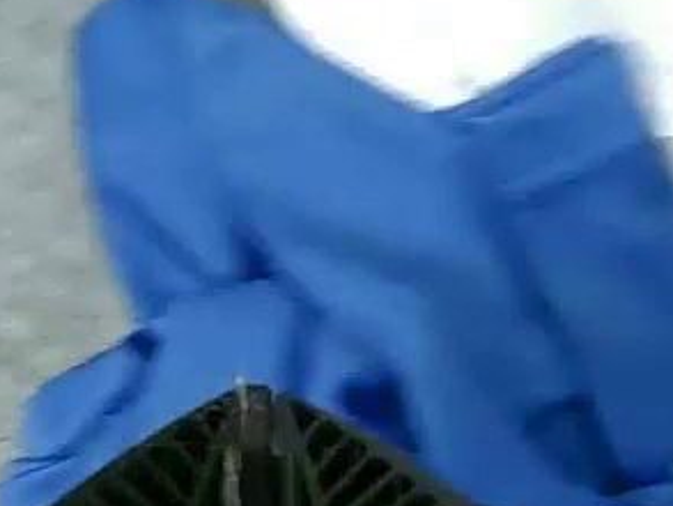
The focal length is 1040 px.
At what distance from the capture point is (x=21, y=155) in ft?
0.75

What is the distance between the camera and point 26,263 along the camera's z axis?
0.769 ft

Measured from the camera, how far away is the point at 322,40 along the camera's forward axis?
8.23 inches

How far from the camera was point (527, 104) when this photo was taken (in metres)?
0.20

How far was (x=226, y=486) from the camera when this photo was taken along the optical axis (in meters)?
0.11

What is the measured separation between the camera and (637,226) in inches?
7.97

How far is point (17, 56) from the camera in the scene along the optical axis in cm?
22.6

